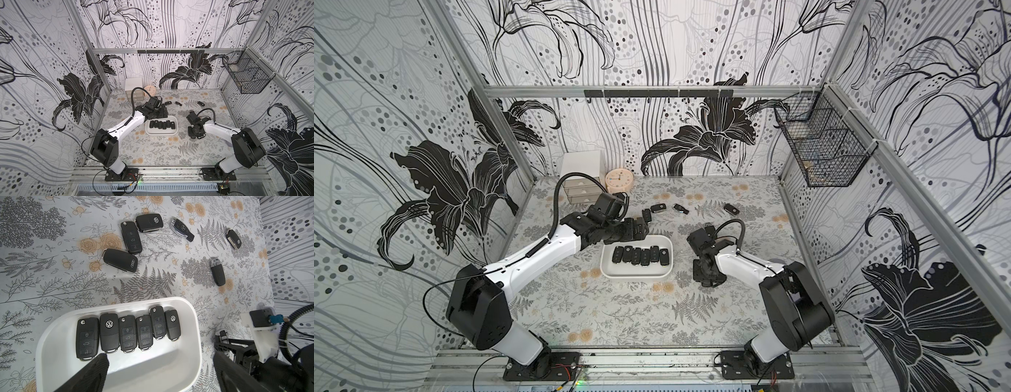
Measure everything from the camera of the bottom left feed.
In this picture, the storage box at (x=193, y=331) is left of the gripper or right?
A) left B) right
B)
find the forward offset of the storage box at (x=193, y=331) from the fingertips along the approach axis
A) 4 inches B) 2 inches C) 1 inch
A)
